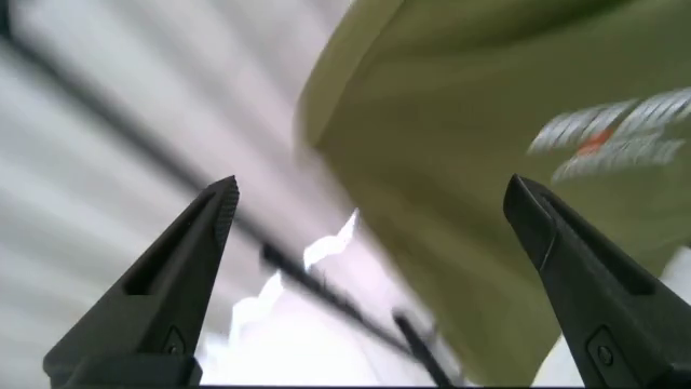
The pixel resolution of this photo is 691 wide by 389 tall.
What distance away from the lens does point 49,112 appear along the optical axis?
0.822 m

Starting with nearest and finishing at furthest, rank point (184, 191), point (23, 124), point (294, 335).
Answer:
point (23, 124) < point (184, 191) < point (294, 335)

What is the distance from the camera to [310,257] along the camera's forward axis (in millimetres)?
1462

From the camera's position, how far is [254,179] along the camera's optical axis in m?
1.170

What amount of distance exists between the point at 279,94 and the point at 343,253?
67.6 centimetres

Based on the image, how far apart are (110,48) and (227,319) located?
1078mm

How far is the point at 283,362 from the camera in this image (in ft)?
4.136

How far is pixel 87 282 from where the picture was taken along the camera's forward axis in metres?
1.081

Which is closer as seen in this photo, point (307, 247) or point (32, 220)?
point (32, 220)

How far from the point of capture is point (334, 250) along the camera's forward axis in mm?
1450

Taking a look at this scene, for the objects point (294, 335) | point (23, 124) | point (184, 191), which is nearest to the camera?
point (23, 124)

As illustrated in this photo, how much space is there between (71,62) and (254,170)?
536 mm

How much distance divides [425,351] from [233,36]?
1027 mm

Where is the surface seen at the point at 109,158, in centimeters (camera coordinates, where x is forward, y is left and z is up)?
(93.0, 62.7, 10.4)

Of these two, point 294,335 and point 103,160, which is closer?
point 103,160

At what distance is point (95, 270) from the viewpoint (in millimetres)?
1079

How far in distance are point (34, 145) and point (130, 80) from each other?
283mm

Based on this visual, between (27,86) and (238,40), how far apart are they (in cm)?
48.6

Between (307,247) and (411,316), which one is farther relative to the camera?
(307,247)

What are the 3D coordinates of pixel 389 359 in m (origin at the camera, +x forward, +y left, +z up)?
(1.081, -0.143, -0.503)

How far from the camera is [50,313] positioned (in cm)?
107.1

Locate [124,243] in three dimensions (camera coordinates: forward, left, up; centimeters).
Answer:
(108.8, 68.6, -14.6)

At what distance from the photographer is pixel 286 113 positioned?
109.0cm
